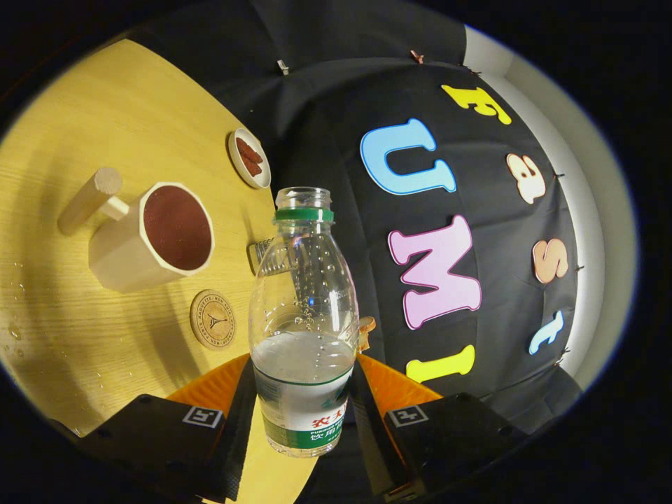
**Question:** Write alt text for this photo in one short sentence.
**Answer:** A gripper holds an open clear bottle over a table with a mug, with colourful letters on a black backdrop behind.

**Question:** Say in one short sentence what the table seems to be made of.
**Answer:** The table seems to be made of light-coloured wood.

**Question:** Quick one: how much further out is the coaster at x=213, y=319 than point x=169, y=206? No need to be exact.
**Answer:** about 0.10 m

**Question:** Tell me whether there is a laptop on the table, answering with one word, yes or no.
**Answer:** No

